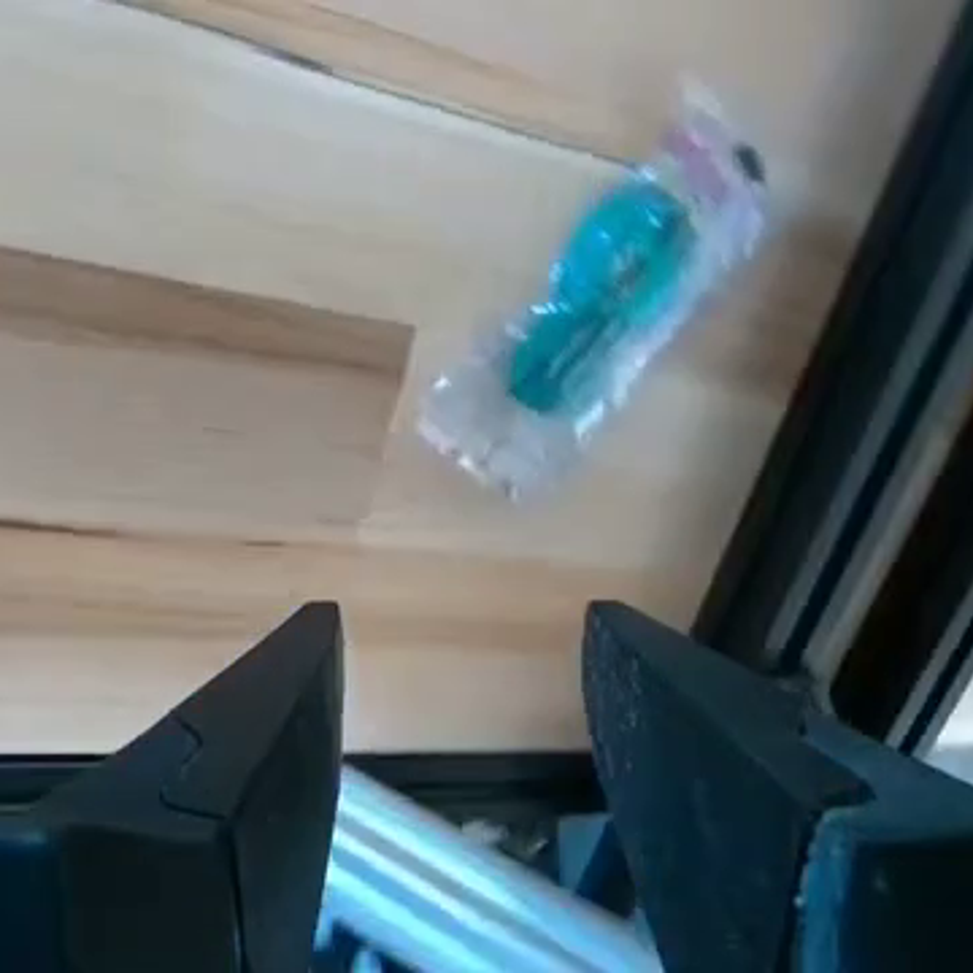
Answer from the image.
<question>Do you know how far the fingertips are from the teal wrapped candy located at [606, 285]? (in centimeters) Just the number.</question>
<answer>7.8</answer>
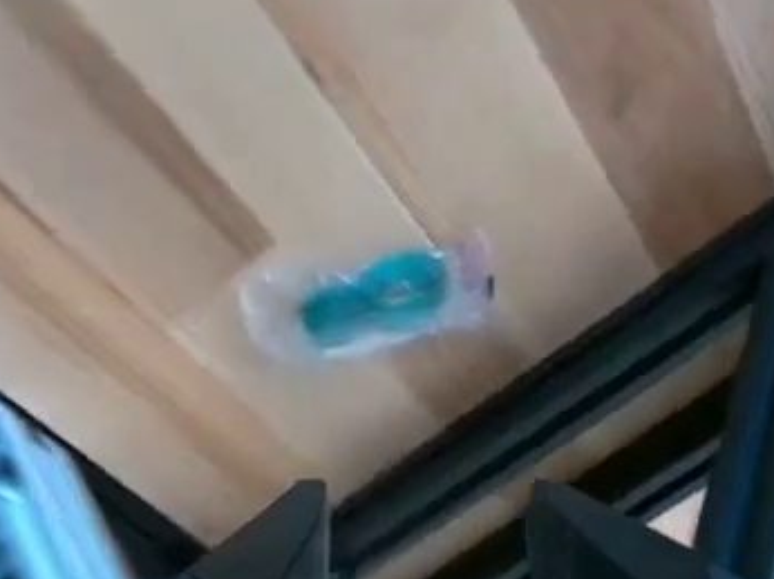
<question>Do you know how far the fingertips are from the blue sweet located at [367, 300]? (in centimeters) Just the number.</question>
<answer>11.9</answer>
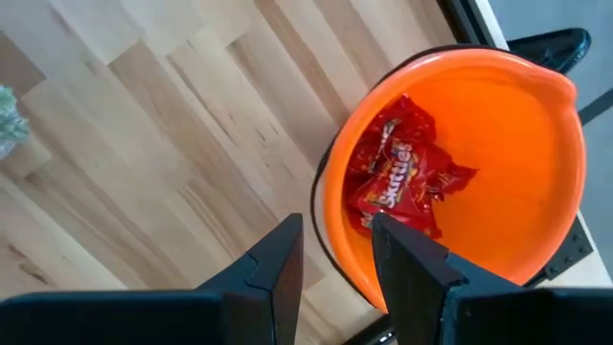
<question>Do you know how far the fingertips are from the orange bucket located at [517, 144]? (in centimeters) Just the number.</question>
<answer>18.8</answer>
